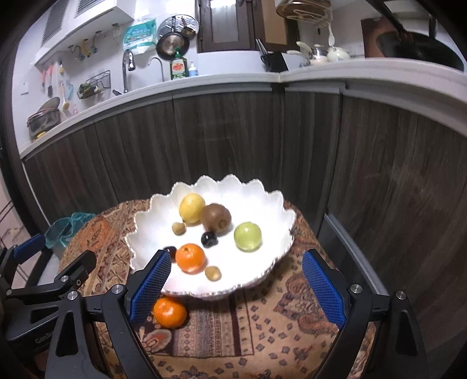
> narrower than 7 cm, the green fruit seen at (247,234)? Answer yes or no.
yes
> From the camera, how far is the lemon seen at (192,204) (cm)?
34.4 cm
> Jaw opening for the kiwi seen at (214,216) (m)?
0.059 m
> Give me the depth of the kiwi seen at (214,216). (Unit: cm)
31.7 cm
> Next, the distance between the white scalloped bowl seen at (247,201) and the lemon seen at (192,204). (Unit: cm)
11.4 cm
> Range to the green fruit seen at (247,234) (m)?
0.285 m
